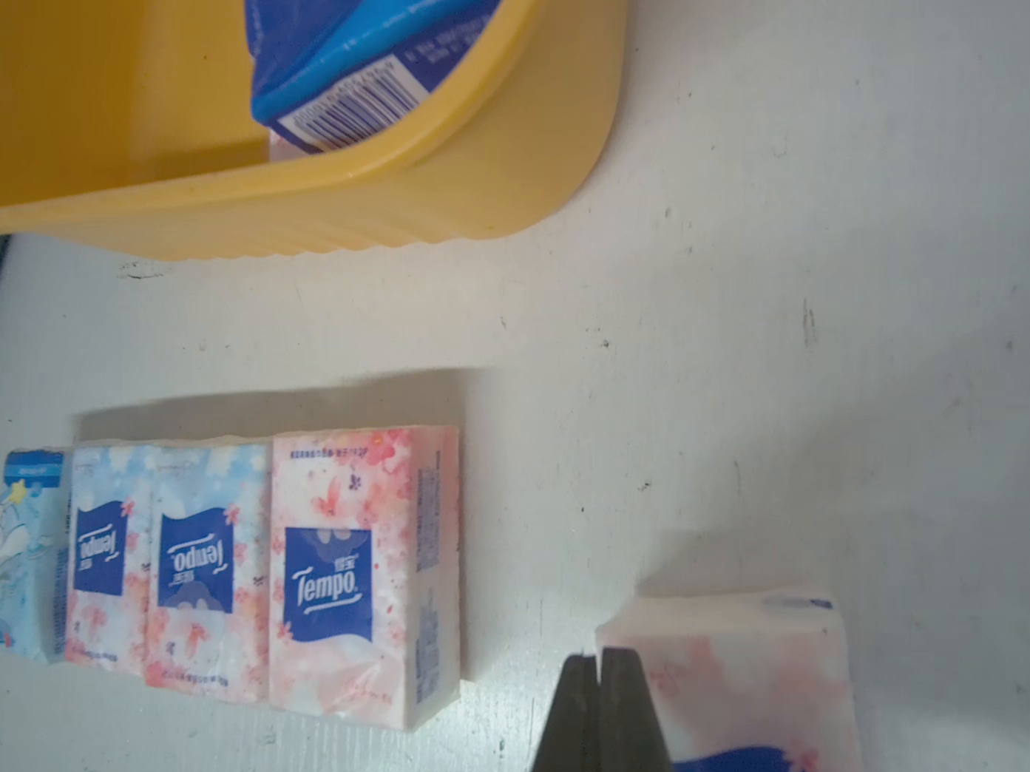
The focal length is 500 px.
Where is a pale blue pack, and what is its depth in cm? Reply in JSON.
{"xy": [26, 553], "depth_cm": 18.5}
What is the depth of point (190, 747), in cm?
19.1
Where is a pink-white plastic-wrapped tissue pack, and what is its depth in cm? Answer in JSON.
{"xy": [362, 488], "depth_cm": 13.4}
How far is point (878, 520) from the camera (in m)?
0.12
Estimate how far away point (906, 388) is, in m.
0.12
